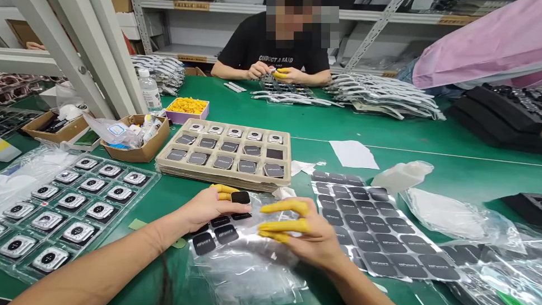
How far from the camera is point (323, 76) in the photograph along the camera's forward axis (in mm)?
1019

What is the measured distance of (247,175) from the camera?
0.38 meters

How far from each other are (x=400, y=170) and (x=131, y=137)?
2.024 feet

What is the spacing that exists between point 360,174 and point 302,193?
0.20m

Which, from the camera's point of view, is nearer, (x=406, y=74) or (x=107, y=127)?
(x=107, y=127)

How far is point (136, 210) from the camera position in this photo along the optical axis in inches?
11.71

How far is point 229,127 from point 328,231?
0.39 m

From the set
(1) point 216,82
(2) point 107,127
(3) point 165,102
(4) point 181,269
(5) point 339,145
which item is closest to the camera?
(4) point 181,269

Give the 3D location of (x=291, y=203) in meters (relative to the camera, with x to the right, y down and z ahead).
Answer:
(0.029, 0.102, 0.283)

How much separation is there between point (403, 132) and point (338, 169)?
440mm

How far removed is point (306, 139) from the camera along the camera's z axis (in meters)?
0.67

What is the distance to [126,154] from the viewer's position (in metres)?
0.34

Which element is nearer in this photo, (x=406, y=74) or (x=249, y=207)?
(x=249, y=207)

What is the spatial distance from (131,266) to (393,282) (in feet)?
1.39

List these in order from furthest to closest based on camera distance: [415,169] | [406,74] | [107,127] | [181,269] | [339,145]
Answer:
1. [406,74]
2. [339,145]
3. [415,169]
4. [107,127]
5. [181,269]

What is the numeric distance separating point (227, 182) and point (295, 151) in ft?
0.96

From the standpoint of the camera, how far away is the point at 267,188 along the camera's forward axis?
0.41m

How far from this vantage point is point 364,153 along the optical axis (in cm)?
64.6

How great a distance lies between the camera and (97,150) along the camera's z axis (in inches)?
15.10

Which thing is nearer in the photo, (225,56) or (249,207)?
(249,207)

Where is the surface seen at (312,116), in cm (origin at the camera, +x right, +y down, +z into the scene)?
(14.5, -18.3, 80.9)

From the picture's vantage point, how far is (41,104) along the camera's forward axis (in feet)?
1.45

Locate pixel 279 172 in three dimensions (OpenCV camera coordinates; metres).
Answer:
(0.016, 0.058, 0.405)
